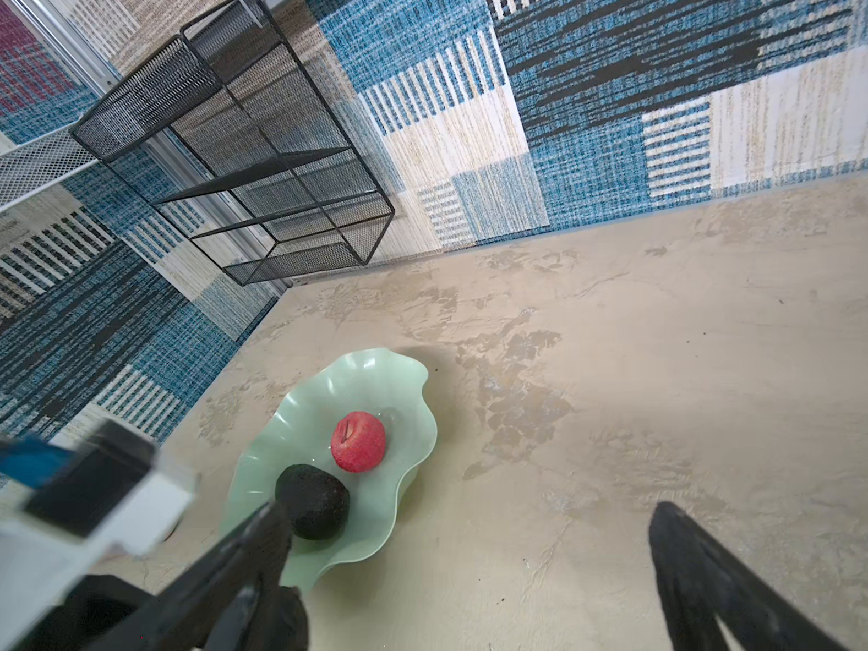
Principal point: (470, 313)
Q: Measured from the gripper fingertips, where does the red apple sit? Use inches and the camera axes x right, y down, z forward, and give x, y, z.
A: (-4.1, 2.4, 10.5)
